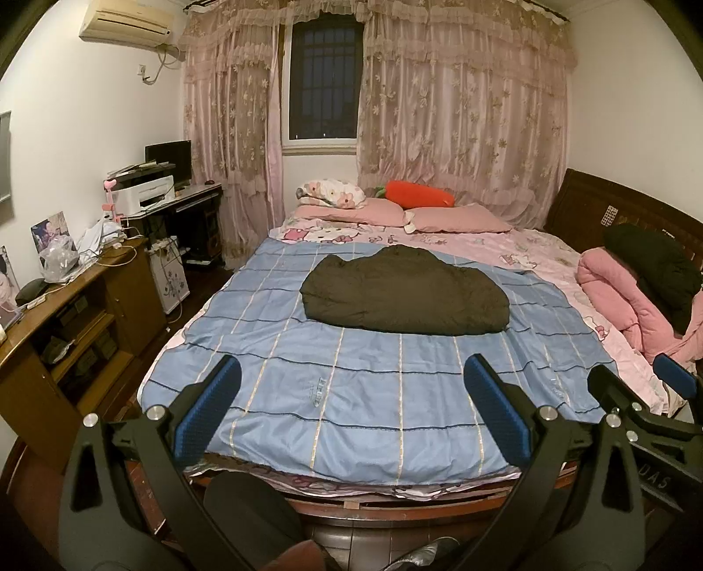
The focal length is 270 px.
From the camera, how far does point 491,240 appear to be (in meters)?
1.425

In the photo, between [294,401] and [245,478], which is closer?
[245,478]

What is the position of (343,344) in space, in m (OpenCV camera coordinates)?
(-0.021, 0.167, 0.680)

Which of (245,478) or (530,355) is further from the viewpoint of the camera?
(530,355)

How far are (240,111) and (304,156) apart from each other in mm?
602

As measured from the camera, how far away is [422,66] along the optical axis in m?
1.382

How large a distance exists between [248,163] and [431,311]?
166.5cm

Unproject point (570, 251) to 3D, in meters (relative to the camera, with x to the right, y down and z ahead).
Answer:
(1.481, -0.187, 1.378)

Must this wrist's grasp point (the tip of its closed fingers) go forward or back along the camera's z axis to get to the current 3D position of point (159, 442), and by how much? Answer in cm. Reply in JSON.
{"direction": "back", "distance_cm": 7.8}

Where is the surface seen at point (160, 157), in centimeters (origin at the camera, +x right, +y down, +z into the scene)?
(-140.5, -89.7, 147.1)

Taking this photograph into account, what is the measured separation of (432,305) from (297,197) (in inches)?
50.47

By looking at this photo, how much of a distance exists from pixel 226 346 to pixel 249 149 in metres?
1.566

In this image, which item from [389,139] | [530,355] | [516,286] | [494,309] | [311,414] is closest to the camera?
[311,414]

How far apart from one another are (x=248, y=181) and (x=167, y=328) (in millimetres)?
1166

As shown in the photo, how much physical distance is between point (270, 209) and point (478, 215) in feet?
4.919

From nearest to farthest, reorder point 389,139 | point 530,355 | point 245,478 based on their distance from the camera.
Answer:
point 245,478 < point 530,355 < point 389,139

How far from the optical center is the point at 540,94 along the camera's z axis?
131.9 centimetres

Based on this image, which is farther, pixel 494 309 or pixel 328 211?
pixel 328 211

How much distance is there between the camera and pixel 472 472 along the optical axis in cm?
37.0

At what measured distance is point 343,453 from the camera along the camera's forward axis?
1.341ft

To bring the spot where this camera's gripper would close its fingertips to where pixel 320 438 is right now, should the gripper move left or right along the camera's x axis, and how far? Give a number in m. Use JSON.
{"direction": "left", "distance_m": 0.056}

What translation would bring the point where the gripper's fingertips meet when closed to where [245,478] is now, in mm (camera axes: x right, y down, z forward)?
(-184, 312, 217)

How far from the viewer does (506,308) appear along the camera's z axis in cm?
72.0

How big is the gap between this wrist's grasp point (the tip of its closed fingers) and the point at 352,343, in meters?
0.567

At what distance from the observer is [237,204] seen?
1.888m

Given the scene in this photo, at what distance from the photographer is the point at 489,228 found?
1.566 m

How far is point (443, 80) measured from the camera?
1421 mm
